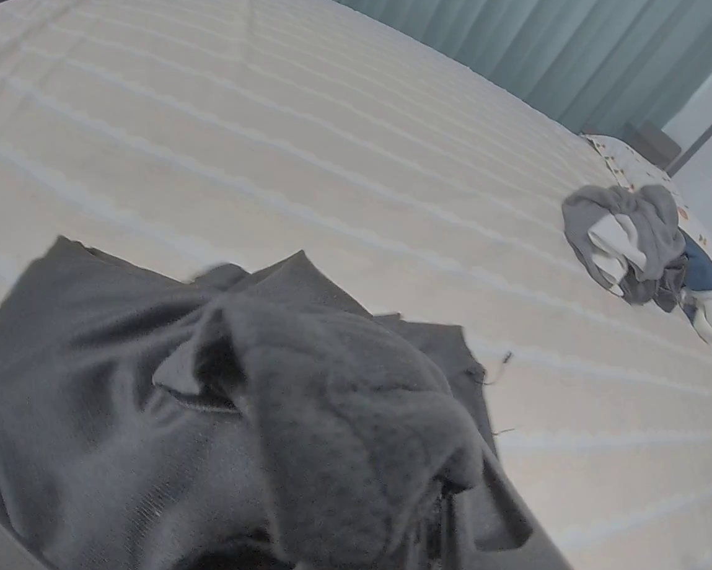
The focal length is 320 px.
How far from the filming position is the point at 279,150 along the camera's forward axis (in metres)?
0.311

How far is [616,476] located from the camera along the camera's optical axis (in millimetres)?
201

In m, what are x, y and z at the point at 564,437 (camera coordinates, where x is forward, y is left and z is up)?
(0.215, -0.165, -0.131)

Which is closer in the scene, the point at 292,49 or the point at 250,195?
the point at 250,195

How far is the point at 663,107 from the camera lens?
0.978 m

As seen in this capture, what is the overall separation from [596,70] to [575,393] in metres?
1.595

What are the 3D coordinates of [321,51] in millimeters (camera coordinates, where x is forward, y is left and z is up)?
(536, 86, 443)

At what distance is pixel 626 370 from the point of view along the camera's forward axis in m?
0.283

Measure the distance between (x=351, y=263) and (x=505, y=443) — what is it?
180 mm

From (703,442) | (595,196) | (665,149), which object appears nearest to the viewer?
(703,442)

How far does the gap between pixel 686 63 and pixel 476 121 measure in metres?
1.449

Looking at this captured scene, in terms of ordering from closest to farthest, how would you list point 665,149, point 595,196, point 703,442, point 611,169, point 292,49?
point 703,442 → point 595,196 → point 292,49 → point 611,169 → point 665,149

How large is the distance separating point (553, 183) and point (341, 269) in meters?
0.525

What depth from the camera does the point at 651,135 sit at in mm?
1030

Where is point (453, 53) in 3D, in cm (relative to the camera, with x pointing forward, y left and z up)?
(119.5, -39.6, 105.2)

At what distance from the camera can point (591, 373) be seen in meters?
0.265

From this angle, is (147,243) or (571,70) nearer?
(147,243)

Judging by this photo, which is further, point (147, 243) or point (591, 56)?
point (591, 56)

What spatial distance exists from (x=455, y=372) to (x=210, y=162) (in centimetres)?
26.8

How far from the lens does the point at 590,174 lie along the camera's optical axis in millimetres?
712

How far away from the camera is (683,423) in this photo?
10.11 inches

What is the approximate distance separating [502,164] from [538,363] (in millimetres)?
382

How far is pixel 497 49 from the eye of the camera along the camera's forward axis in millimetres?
1111
